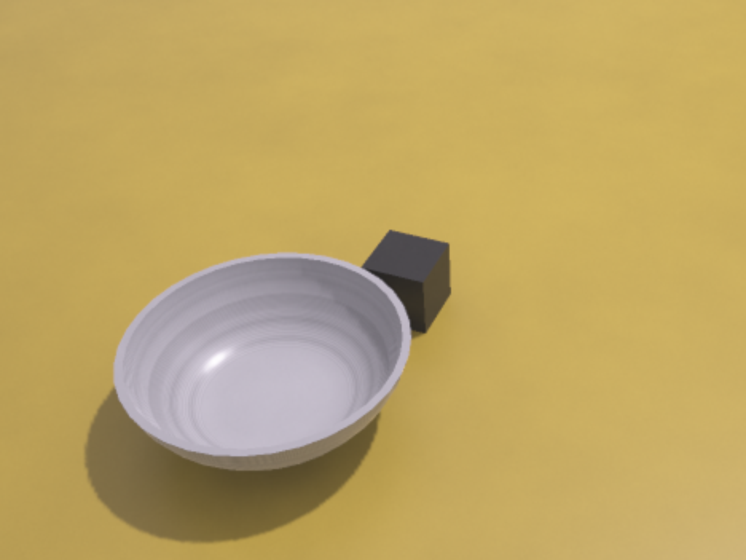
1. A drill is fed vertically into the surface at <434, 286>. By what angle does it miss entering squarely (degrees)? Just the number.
90
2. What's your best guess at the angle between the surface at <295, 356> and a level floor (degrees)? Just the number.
1
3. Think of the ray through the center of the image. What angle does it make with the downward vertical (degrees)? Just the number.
51
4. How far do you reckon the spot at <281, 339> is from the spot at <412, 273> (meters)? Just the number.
0.06
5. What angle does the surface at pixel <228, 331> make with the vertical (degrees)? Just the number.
47
